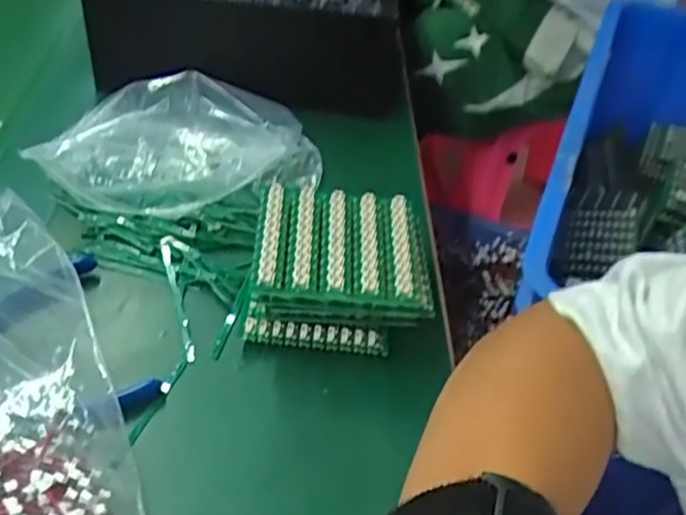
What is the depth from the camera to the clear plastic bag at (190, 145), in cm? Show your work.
Edges: (49, 177), (295, 116)
Real size across the line of sight: about 16.4 cm
Size in pixels = sqrt((295 - 49)^2 + (177 - 116)^2) = 253 px
Focal length: about 680 px
Distance from the camera = focal length * real size / size in pixels = 680 * 16.4 / 253 = 44.1 cm
